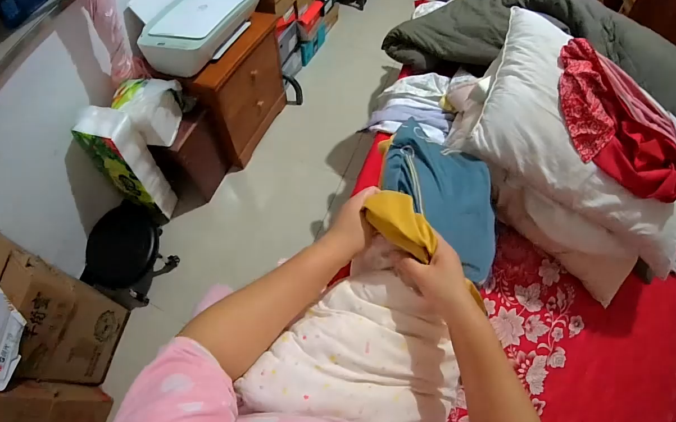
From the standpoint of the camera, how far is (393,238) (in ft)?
1.412

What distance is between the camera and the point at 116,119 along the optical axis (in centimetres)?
83.6

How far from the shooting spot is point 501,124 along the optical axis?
1.874ft

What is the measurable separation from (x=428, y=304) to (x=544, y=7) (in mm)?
980

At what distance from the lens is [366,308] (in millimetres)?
443

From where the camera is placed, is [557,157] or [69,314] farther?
[69,314]

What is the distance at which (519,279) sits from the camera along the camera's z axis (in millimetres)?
731

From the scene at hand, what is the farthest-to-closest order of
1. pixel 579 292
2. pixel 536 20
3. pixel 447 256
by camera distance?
pixel 579 292 > pixel 536 20 > pixel 447 256

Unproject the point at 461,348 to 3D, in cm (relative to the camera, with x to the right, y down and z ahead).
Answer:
(15.3, 16.8, 38.1)

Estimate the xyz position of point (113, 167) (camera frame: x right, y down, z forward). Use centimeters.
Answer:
(-74.8, -15.0, 96.9)

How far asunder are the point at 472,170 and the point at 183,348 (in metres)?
0.527

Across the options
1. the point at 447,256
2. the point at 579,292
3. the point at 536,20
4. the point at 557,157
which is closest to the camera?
the point at 447,256

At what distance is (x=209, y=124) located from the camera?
3.754 feet

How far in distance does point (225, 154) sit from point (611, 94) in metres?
1.268

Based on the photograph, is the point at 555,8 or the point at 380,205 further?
the point at 555,8

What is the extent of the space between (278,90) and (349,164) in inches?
18.43

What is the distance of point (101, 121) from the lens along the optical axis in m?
0.827

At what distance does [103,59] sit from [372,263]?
104.5 cm

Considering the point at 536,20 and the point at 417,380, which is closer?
the point at 417,380

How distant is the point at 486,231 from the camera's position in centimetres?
59.8

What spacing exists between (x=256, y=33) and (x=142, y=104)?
497mm

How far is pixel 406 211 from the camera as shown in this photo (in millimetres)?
436

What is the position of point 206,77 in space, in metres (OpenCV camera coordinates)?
(-0.432, -0.450, 1.030)
